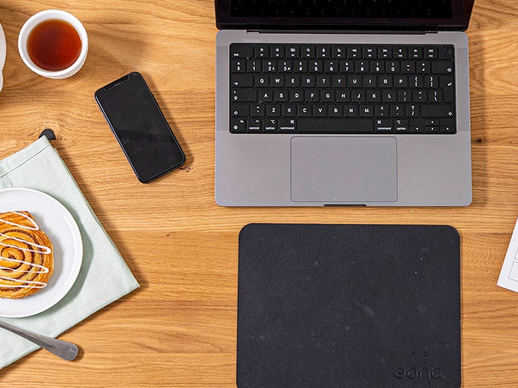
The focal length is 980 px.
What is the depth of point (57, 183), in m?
1.176
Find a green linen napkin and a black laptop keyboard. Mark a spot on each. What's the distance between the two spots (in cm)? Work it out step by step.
Green linen napkin: at (47, 323), depth ≈ 115.7 cm
Black laptop keyboard: at (340, 88), depth ≈ 120.1 cm
Difference in the image plane ≈ 45.0 cm
Depth difference = 120.1 - 115.7 = 4.4 cm
Distance = sqrt(difference in the image plane^2 + depth difference^2) = sqrt(45.0^2 + 4.4^2) = 45.2 cm
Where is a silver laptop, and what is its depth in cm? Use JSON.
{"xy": [344, 61], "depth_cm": 120.0}
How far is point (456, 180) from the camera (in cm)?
119.4
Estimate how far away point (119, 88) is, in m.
1.188
